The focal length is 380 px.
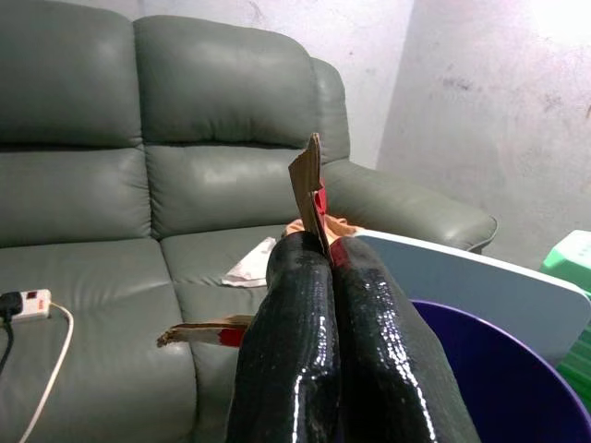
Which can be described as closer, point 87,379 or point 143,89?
point 87,379

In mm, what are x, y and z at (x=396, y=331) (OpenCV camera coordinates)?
(16, 18, 60)

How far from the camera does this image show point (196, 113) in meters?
0.984

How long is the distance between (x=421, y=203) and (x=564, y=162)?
0.455 m

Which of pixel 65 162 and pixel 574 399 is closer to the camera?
pixel 574 399

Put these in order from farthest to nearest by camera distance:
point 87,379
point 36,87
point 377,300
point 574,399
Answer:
point 36,87 > point 87,379 > point 574,399 > point 377,300

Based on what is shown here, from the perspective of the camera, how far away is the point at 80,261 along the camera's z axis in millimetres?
802

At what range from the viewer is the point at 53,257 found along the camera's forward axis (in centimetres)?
81.0

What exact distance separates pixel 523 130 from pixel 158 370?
1.192 metres

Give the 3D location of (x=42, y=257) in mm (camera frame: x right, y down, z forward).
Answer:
(-565, 80, 807)

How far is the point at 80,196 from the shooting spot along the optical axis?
880mm

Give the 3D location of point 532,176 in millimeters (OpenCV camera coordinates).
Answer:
(709, -135, 1125)

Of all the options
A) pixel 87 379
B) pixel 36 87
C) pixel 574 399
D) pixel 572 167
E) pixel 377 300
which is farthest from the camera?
pixel 572 167

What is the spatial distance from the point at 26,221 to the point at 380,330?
1003mm

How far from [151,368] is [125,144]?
614 mm

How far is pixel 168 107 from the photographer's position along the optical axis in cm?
95.6

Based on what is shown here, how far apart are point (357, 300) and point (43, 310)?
734 mm

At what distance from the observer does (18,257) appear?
0.801 m

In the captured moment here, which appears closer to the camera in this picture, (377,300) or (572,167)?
(377,300)

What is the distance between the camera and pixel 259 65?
105.3cm

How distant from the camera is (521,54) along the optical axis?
1138mm

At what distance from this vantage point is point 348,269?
0.247ft

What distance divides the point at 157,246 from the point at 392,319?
3.073 feet
